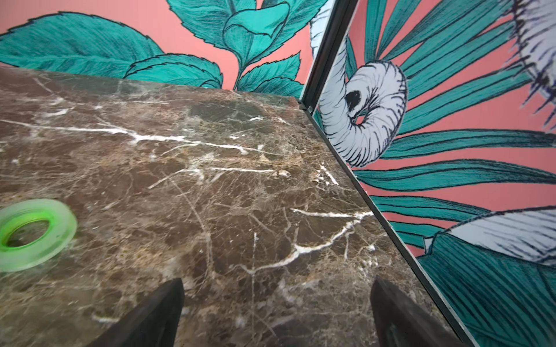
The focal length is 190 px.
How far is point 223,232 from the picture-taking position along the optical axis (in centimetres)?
19.3

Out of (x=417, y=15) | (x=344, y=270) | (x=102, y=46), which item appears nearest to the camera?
(x=344, y=270)

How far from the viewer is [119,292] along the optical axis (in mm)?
144

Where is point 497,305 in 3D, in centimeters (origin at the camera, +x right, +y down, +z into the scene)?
(24.3, 12.8, 21.2)

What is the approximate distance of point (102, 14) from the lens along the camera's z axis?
0.296m

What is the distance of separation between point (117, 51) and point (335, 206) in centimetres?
42.4

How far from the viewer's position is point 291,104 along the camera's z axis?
1.350ft

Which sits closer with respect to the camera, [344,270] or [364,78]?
[344,270]

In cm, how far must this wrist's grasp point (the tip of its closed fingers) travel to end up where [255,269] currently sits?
9.0

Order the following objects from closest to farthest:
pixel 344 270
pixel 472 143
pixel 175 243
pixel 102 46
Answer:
pixel 175 243 → pixel 344 270 → pixel 472 143 → pixel 102 46

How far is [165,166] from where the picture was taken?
227mm

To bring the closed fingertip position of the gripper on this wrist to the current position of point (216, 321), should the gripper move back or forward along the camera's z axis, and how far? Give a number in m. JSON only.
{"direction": "forward", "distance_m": 0.053}

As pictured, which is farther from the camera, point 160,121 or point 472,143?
point 160,121

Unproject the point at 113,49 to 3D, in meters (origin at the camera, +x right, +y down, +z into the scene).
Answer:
(-0.271, -0.204, 0.325)

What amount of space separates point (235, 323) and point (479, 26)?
37.1 centimetres

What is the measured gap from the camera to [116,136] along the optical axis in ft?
0.784

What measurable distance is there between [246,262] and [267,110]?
270 mm

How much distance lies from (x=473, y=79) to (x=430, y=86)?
44 millimetres

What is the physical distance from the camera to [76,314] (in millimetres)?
131

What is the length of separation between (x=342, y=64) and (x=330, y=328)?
42.8 centimetres

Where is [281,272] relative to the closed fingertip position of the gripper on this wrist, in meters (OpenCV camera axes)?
(0.006, 0.031, 0.088)

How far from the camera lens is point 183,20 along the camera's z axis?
0.328 meters

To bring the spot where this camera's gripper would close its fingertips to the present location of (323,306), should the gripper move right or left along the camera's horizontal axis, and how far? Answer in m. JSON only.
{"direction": "right", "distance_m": 0.043}

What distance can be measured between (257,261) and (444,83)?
0.303 m

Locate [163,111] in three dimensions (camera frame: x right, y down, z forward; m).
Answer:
(-0.168, -0.096, 0.292)

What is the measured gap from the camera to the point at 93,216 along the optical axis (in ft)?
0.566

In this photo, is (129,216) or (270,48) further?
(270,48)
